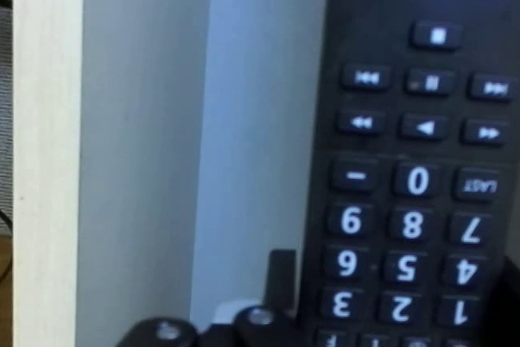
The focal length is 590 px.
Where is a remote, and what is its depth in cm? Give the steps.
Position in the image: (417, 153)
Edge pixels: (312, 155), (517, 176)
Size in pixels = √((517 - 312)² + (176 - 155)²) = 206 px
Real size ≈ 4.9 cm
Distance from the camera = focal length × real size / size in pixels = 590 × 4.9 / 206 = 14.0 cm
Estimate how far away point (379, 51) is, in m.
0.13
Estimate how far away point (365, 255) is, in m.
0.14
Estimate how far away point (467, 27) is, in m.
0.13
